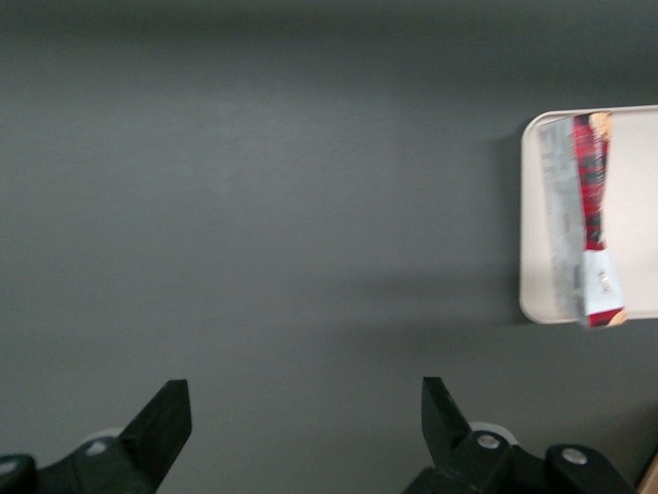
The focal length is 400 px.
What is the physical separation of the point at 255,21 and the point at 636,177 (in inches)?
19.82

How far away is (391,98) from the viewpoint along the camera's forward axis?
0.482 m

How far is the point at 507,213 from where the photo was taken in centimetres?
50.0

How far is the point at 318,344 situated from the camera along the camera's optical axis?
1.722ft

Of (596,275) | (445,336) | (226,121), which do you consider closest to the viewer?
(596,275)

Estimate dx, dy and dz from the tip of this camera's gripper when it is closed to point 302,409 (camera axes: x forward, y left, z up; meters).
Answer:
(0.374, 0.027, -0.159)

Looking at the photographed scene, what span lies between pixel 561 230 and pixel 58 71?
25.57 inches

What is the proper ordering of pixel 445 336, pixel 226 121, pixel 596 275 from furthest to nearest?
1. pixel 445 336
2. pixel 226 121
3. pixel 596 275

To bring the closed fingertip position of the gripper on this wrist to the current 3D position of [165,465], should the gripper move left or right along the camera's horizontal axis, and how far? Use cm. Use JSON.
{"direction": "left", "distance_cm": 4.1}

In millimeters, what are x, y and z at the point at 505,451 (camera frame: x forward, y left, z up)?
(99, -43, -50)

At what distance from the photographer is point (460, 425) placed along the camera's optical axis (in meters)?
0.113

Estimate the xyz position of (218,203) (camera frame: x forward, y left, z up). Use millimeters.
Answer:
(501, 142, 62)

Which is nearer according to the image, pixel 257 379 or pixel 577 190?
pixel 577 190

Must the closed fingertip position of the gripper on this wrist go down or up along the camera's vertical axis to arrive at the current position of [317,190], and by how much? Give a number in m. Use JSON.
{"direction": "up", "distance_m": 0.129}

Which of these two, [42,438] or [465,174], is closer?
[465,174]

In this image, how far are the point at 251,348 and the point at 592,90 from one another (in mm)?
533

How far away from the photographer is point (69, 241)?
50.9 cm

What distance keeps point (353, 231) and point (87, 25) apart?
0.401 metres

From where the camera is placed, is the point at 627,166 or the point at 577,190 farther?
the point at 627,166

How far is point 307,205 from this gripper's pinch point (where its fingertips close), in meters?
0.355

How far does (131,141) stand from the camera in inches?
19.33

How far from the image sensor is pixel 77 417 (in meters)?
0.544

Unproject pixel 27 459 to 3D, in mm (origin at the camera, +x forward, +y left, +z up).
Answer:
(99, 76, -51)

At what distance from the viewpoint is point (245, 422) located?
1.777 ft

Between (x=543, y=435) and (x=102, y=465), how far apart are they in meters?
0.595

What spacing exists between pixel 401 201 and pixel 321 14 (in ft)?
0.788

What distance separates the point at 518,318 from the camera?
51.8cm
